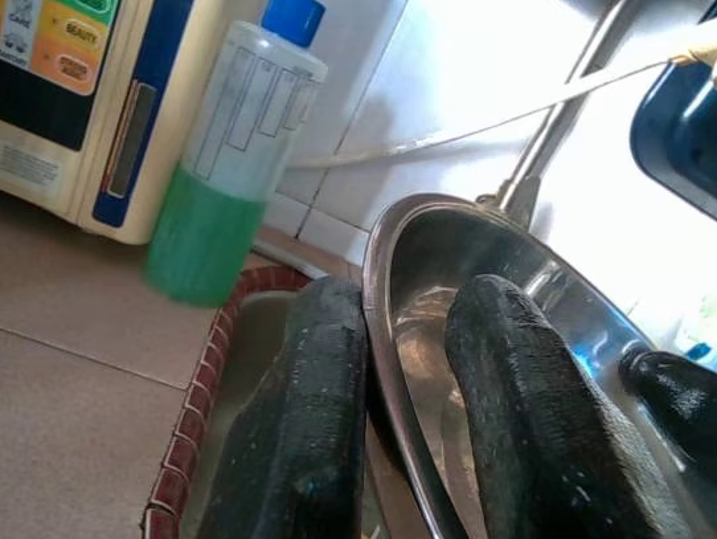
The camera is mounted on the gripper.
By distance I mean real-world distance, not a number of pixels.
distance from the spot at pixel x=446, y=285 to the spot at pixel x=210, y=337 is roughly 19.9 centimetres
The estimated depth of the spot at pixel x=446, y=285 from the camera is 17.8 centimetres.
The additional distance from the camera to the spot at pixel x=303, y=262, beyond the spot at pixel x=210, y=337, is 13.4 centimetres.
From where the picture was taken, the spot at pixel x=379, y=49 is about 46.9 centimetres away.
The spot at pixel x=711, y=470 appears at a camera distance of 17.0 centimetres.
